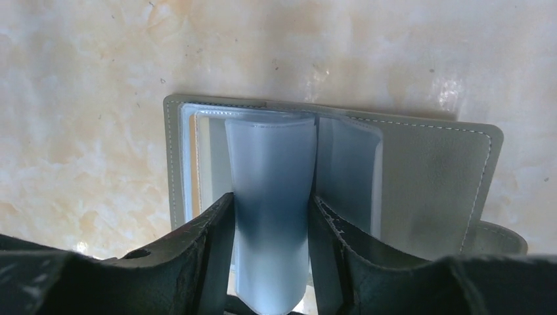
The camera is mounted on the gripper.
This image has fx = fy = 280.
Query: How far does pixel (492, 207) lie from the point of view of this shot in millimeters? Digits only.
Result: 133
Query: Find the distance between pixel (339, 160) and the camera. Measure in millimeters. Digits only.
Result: 137
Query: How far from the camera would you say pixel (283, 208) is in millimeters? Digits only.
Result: 135
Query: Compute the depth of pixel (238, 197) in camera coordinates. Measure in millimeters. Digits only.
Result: 138
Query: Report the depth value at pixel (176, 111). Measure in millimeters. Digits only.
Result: 160
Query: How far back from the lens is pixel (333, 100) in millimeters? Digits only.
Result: 139
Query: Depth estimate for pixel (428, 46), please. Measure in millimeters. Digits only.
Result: 123
